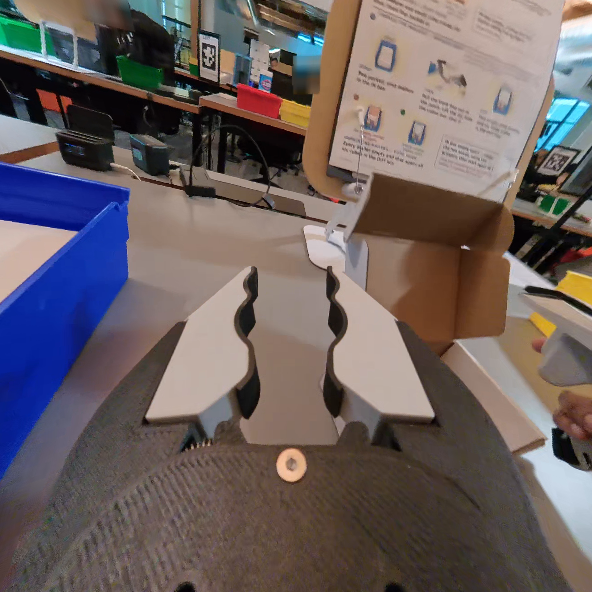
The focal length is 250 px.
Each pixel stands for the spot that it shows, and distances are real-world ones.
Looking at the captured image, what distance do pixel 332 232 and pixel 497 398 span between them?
36.7 cm

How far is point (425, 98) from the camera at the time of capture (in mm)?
318

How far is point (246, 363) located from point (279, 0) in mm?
7167

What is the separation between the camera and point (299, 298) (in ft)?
1.144

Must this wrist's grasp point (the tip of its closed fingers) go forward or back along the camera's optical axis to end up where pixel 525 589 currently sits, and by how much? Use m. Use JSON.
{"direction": "back", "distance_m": 0.116}

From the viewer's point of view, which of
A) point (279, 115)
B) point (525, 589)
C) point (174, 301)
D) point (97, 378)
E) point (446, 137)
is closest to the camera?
point (525, 589)

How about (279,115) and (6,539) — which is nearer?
(6,539)

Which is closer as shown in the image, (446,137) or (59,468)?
(59,468)

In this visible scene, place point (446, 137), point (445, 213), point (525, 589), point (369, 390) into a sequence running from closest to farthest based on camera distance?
point (525, 589) → point (369, 390) → point (445, 213) → point (446, 137)

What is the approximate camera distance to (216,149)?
327.2 cm

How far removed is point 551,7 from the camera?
333 millimetres

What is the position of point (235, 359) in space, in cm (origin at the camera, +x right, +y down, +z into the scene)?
(-1.9, 2.0, 7.8)

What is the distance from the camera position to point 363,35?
292 mm

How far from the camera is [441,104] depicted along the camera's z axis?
324 millimetres

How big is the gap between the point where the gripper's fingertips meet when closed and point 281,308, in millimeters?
175

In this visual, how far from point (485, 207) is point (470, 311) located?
10.3 cm

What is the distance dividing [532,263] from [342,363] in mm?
3691

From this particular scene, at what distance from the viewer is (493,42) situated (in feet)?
1.052

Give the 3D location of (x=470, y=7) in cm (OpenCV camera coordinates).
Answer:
(21.6, -35.8, 30.9)

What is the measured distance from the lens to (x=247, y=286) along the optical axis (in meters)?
0.116

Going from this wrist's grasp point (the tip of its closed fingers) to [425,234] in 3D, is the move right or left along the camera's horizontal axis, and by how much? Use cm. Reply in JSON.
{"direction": "right", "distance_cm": 12.6}

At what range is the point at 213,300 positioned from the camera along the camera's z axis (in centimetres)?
10.6

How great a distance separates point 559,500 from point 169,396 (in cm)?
35.0

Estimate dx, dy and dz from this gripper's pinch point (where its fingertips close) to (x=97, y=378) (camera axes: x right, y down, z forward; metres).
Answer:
(-0.161, 0.081, 0.049)

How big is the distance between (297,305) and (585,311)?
276 millimetres

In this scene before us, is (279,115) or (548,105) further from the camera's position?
(279,115)

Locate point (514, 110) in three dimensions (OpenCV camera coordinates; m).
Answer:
(0.301, -0.256, 0.343)
